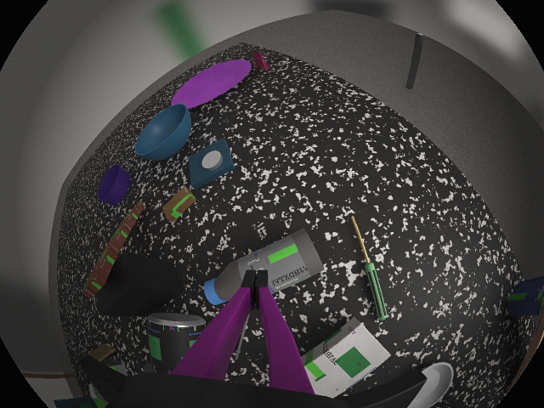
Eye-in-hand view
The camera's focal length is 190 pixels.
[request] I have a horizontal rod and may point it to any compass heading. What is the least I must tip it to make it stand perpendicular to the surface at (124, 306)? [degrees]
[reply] Approximately 0°.
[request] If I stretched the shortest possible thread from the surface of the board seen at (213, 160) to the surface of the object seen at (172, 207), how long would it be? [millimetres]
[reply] Approximately 8 millimeters.
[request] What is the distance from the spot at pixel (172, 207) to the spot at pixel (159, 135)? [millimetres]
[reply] Approximately 223 millimeters.
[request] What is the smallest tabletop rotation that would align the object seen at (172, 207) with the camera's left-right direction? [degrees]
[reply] Approximately 40°.
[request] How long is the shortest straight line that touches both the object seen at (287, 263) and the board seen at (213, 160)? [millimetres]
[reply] Approximately 144 millimeters.
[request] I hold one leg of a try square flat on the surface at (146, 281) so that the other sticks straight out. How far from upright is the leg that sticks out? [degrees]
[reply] Approximately 90°.
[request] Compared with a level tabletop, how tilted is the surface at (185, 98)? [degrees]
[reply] Approximately 15°.
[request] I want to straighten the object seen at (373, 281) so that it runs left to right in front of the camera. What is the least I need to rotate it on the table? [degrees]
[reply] Approximately 78°.
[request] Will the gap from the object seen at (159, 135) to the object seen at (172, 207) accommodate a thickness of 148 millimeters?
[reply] Nope.
